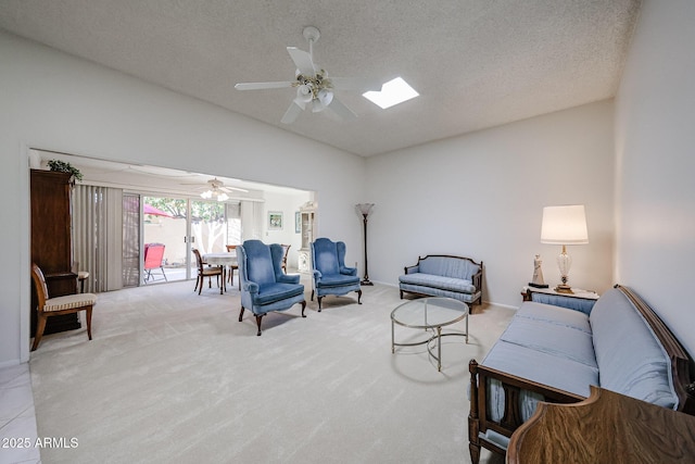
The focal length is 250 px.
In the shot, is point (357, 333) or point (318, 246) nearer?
point (357, 333)

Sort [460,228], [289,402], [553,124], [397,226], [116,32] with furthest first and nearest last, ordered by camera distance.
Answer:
[397,226], [460,228], [553,124], [116,32], [289,402]

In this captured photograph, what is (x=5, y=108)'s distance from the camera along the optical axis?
93.4 inches

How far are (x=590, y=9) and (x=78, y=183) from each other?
7715 millimetres

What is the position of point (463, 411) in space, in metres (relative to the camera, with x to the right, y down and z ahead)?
(0.81, 1.26, 1.79)

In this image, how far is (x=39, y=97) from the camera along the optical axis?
8.29 ft

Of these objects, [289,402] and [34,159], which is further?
[34,159]

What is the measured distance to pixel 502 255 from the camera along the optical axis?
4.24m

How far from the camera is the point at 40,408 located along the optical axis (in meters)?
1.82

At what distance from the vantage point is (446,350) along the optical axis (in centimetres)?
268

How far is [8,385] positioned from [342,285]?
3435 millimetres

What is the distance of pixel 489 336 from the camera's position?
301 centimetres

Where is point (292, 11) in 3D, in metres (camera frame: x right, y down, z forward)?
(-0.45, -1.81, 2.09)

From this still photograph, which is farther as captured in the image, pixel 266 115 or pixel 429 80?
pixel 266 115

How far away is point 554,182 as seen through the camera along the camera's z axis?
3770mm

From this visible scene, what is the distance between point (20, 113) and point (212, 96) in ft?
5.90

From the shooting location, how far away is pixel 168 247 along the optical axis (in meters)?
6.40

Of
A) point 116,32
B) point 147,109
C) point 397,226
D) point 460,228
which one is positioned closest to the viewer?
point 116,32

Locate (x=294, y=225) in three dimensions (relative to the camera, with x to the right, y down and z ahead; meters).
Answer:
(-1.79, -0.22, 8.66)

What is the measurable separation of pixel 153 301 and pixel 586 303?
620 cm

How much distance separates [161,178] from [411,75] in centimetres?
583

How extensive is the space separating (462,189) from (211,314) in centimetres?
467

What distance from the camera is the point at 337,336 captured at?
303 cm
